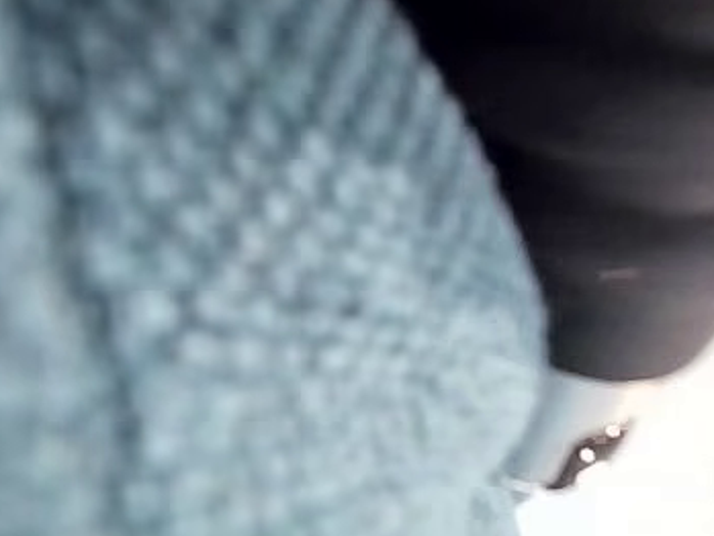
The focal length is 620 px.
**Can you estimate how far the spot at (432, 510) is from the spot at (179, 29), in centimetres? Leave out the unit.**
5.1

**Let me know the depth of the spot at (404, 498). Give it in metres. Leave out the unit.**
0.060

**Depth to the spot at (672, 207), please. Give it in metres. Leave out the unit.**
0.066

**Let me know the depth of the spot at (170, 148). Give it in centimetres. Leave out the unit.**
4.0

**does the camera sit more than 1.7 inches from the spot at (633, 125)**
Yes

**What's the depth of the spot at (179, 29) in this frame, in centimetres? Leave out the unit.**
4.0

